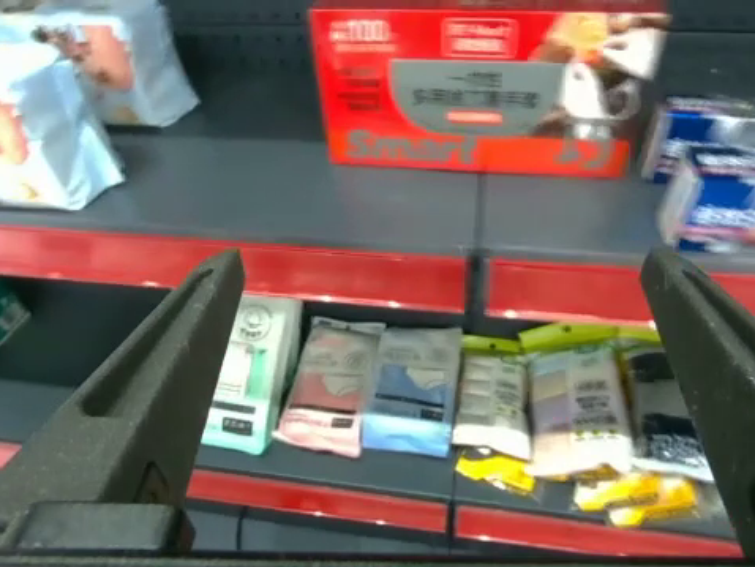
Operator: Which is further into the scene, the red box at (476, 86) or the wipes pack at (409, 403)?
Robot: The wipes pack.
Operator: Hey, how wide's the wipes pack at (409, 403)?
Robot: About 107 millimetres.
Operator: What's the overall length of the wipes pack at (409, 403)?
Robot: About 180 millimetres.
